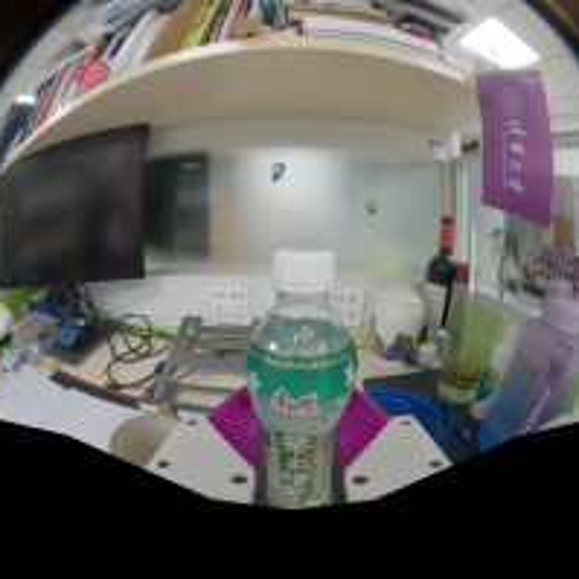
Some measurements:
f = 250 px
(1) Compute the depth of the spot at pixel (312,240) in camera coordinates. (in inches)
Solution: Around 19.9 inches.
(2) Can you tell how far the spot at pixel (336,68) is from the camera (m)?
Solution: The depth is 0.227 meters.
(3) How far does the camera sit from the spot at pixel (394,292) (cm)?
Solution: About 42.1 centimeters from the camera.
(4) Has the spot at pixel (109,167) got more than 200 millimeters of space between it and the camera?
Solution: Yes.
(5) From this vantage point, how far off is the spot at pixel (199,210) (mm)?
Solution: Around 486 millimeters.
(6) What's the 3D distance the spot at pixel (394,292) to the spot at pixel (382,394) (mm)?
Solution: About 177 millimeters.
